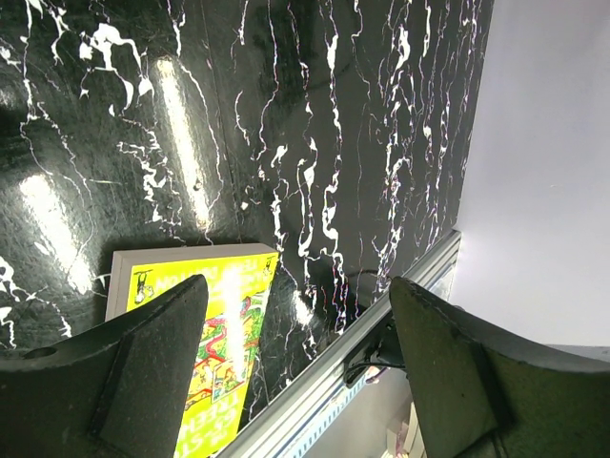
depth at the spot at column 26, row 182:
18.9 cm
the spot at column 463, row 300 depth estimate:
86.1 cm
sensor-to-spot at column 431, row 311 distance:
10.4 cm
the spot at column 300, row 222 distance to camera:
36.9 cm
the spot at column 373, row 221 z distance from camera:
48.3 cm
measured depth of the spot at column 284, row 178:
33.2 cm
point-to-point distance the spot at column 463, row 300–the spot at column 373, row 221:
50.1 cm
